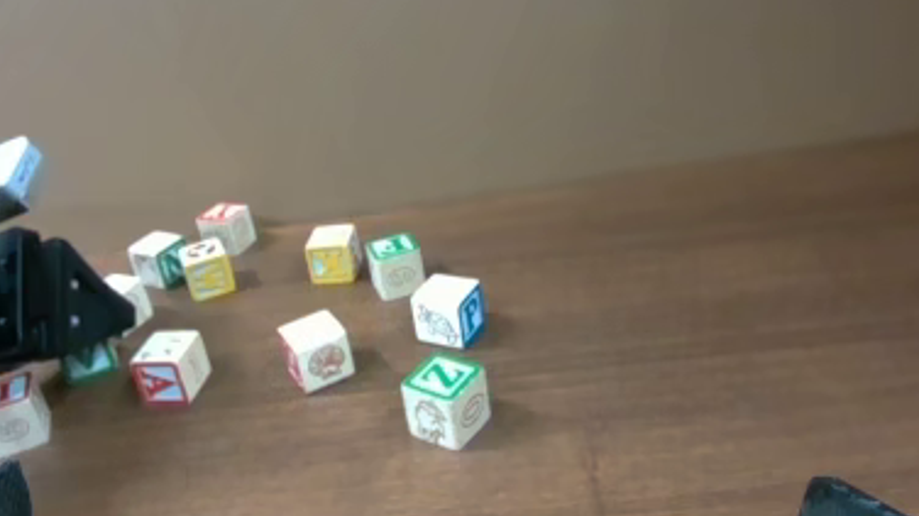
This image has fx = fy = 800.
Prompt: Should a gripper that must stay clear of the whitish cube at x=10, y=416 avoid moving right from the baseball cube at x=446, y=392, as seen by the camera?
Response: no

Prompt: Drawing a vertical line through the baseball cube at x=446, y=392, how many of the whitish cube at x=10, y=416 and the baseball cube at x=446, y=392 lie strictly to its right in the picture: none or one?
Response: none

